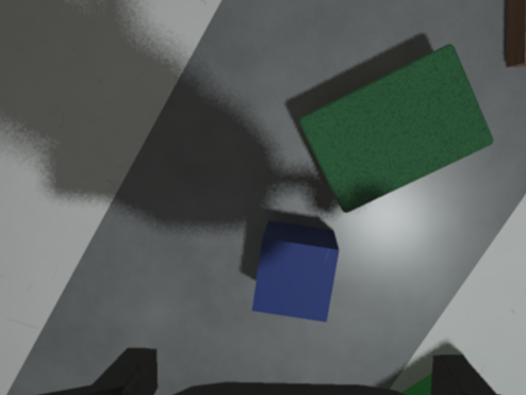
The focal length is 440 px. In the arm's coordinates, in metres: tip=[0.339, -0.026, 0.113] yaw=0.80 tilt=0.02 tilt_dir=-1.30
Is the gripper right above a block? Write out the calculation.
Block: pixel (296, 272)
Going straight down, the gripper lands at: (298, 271)
Gap right in the image ≈ -0.001 m
Gap up in the image ≈ -0.001 m
Image right, in the arm's axes = (cos(yaw), sin(yaw)) = (cos(0.80), sin(0.80)) = (0.697, 0.717)
Image up, in the arm's axes = (-sin(yaw), cos(yaw)) = (-0.717, 0.697)
Move = gap right * image right + gap up * image up = -0.001 * (0.697, 0.717) + (-0.001) * (-0.717, 0.697) = (0.000, -0.001) m
New position = tip + move = (0.339, -0.026) + (0.000, -0.001) = (0.339, -0.027) m
Length of the move = sqrt(0.000^2 + (-0.001)^2) = 0.001 m
Lined up (within 0.02 m)? 0.001 < 0.02, so yes
